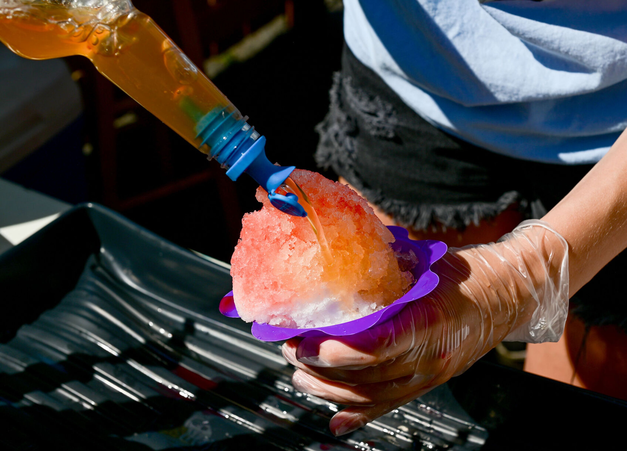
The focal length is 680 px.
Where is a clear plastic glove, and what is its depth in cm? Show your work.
Pixel: (443, 326)
Edges: (310, 393), (566, 258)
Size in the image = sqrt((566 - 310)^2 + (393 - 258)^2) = 289 px
Real size: about 17.7 cm
Distance = focal length * real size / size in the image = 680 * 17.7 / 289 = 41.6 cm
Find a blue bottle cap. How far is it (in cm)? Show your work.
Pixel: (287, 204)
Edges: (268, 194), (306, 213)
Size in the image = sqrt((306 - 268)^2 + (213 - 194)^2) = 42 px
Real size: about 2.3 cm
Distance = focal length * real size / size in the image = 680 * 2.3 / 42 = 37.2 cm
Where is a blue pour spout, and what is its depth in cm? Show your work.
Pixel: (245, 156)
Edges: (206, 114), (305, 216)
Size in the image = sqrt((305 - 206)^2 + (216 - 114)^2) = 142 px
Real size: about 7.6 cm
Distance = focal length * real size / size in the image = 680 * 7.6 / 142 = 36.4 cm
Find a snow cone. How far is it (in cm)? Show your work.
Pixel: (303, 267)
Edges: (231, 271), (412, 253)
Size in the image = sqrt((412 - 231)^2 + (271 - 253)^2) = 182 px
Real size: about 10.4 cm
Distance = focal length * real size / size in the image = 680 * 10.4 / 182 = 38.9 cm
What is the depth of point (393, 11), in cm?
51.4
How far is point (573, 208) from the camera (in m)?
0.435
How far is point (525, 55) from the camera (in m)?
0.481
